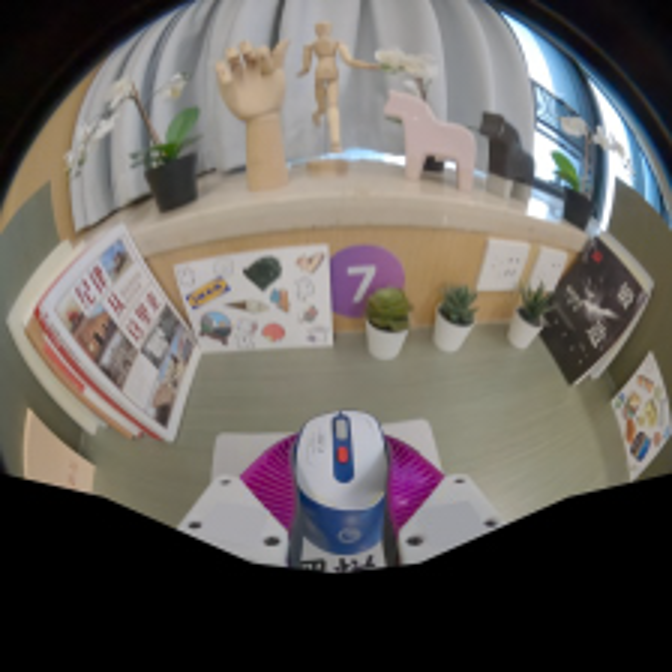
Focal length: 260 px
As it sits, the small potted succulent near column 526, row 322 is four inches tall.
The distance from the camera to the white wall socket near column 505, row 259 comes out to thirteen inches.
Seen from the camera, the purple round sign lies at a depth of thirteen inches.
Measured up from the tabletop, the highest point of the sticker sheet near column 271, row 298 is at six inches.
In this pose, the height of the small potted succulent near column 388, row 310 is four inches.
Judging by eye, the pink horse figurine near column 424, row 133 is eleven inches from the camera.
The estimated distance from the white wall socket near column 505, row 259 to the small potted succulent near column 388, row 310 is eight inches.
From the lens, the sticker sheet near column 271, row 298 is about thirteen inches away.
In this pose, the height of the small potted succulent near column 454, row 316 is four inches.
